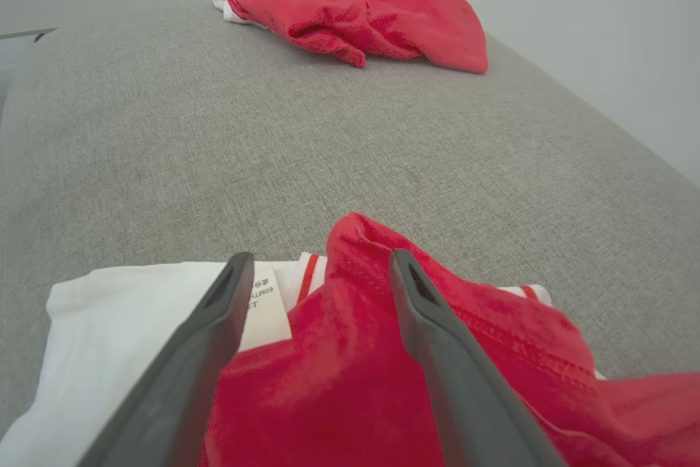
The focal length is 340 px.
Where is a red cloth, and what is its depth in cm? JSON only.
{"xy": [397, 16], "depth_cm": 26.5}
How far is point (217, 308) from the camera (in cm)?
8.2
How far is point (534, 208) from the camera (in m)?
0.190
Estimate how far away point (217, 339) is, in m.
0.078
